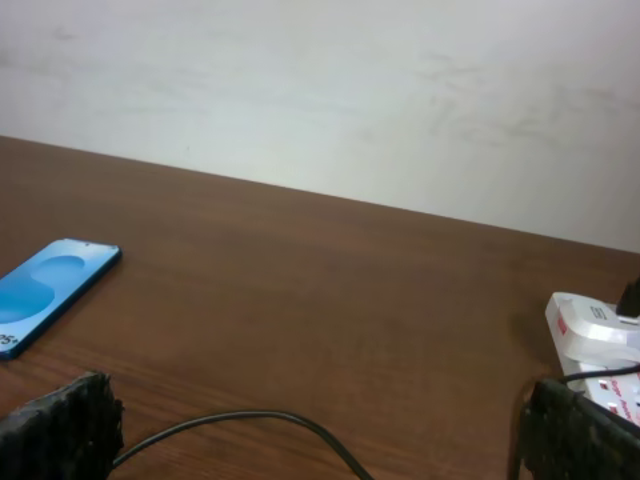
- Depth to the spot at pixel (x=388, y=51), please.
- About 54.1 centimetres.
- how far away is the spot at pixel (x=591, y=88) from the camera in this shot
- About 50.9 centimetres.
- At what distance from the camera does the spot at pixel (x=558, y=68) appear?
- About 50.8 centimetres.
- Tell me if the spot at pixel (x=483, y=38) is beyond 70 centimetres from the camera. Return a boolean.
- False
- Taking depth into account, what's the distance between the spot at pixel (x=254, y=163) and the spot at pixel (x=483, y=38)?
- About 34.9 centimetres.
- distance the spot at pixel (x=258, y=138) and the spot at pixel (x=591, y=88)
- About 43.3 centimetres.
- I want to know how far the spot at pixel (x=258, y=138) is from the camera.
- About 63.1 centimetres.
